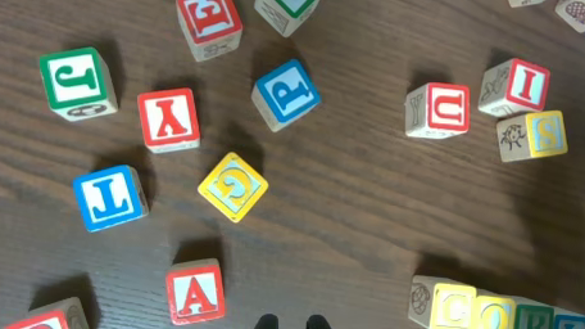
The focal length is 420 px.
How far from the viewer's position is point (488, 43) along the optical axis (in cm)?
31.6

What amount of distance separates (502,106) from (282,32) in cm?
15.8

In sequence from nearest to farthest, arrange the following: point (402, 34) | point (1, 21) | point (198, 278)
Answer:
point (198, 278) < point (1, 21) < point (402, 34)

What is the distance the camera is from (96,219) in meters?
0.22

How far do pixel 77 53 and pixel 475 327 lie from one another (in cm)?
28.7

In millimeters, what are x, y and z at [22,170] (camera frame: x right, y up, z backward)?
(-160, -3, -243)

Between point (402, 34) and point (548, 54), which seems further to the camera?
point (548, 54)

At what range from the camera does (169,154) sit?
0.858ft

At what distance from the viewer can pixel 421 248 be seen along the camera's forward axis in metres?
0.29

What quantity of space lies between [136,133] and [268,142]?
83mm

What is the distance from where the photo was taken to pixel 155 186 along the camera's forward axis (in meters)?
0.26

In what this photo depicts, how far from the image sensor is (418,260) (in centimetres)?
28.9

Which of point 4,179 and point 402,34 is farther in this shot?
point 402,34

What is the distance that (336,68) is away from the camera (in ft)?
0.95

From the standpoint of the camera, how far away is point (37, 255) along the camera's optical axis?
0.789ft

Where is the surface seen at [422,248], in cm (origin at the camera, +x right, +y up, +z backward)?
(9.1, -5.9, -29.0)

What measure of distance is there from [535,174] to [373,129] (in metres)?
0.13

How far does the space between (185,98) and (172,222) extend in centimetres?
7.8

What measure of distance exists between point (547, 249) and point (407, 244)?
11.5 cm

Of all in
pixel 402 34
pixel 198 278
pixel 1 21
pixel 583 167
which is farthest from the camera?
pixel 583 167

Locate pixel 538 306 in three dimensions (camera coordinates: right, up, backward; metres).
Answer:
(0.163, -0.094, -0.270)

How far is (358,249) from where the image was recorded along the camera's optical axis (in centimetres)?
28.1

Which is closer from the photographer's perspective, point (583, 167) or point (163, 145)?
point (163, 145)
